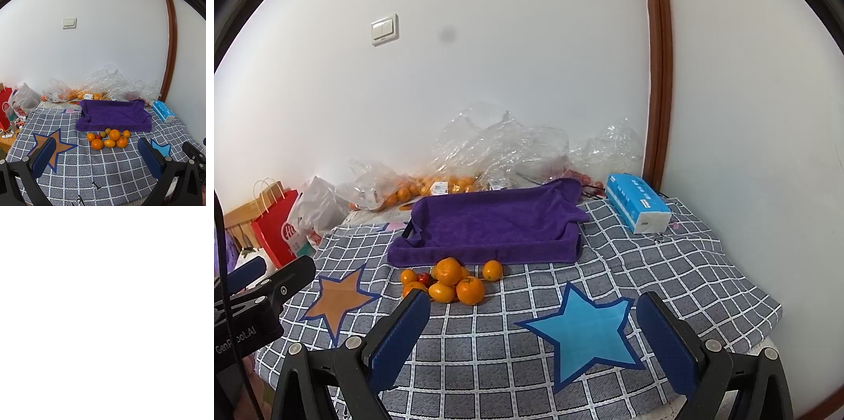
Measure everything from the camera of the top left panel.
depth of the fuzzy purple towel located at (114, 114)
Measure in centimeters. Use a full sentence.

In this image, the depth of the fuzzy purple towel located at (114, 114) is roughly 51.2 centimeters.

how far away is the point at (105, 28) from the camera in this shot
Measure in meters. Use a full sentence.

The camera sees the point at (105, 28) at a depth of 0.502 meters.

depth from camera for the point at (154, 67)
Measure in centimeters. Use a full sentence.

The distance between the lens and the point at (154, 67) is 67.2 centimeters.

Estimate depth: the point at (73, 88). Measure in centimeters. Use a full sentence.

The point at (73, 88) has a depth from the camera of 65.9 centimeters.

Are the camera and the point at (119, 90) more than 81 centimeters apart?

No

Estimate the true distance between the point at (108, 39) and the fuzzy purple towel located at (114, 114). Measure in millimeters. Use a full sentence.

distance from the point at (108, 39) to the fuzzy purple towel located at (114, 114) is roughly 476 millimeters

